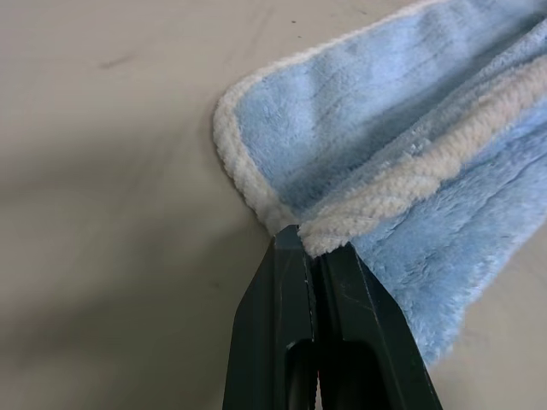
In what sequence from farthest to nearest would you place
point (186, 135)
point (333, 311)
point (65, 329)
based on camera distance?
point (186, 135) → point (65, 329) → point (333, 311)

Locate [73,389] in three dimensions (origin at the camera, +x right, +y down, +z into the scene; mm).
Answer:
(-52, 48, 86)

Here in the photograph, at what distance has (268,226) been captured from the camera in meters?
0.107

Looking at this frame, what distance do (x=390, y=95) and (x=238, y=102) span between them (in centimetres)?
6.7

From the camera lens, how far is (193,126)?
0.412 feet

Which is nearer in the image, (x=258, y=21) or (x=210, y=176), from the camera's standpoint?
(x=210, y=176)

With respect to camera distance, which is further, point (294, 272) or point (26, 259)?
point (26, 259)

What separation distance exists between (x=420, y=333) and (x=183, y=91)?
0.117 metres

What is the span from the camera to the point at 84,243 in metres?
0.103

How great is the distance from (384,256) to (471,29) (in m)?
0.153

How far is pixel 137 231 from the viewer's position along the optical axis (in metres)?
0.107

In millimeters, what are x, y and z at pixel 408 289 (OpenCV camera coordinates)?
(36, 22, 88)

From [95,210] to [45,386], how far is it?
50 millimetres

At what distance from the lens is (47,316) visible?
3.67 inches

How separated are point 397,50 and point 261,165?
0.319 ft

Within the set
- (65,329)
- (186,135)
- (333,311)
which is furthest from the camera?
(186,135)

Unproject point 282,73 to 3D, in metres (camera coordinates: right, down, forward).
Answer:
(0.003, -0.053, 0.133)

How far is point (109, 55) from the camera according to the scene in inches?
5.38

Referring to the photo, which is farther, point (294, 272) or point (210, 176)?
point (210, 176)

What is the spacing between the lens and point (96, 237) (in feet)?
0.341

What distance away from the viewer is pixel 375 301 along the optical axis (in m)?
0.063

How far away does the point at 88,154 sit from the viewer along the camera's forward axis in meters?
0.116

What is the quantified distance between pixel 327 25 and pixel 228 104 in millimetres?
80
